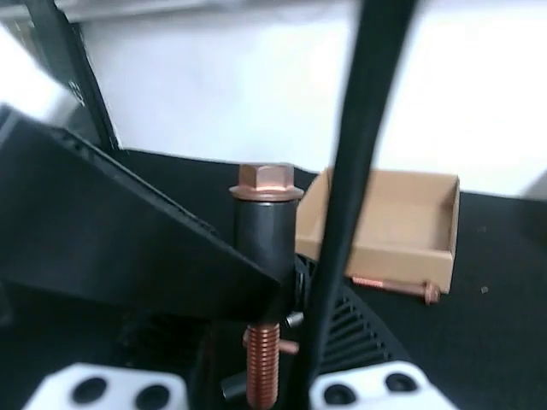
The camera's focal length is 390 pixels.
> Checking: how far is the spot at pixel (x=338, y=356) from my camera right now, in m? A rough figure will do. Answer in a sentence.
The distance between the lens and the spot at pixel (x=338, y=356) is 0.08 m.
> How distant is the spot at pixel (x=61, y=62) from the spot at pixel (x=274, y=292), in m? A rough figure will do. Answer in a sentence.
The segment joining the spot at pixel (x=274, y=292) and the spot at pixel (x=61, y=62) has a length of 0.67 m.
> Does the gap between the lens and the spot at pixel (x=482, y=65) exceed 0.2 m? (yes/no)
Yes
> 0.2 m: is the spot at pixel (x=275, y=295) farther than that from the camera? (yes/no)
No
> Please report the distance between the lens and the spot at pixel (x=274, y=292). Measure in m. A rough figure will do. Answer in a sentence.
The spot at pixel (x=274, y=292) sits 0.11 m from the camera.
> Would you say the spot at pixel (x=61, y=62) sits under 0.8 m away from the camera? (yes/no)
Yes
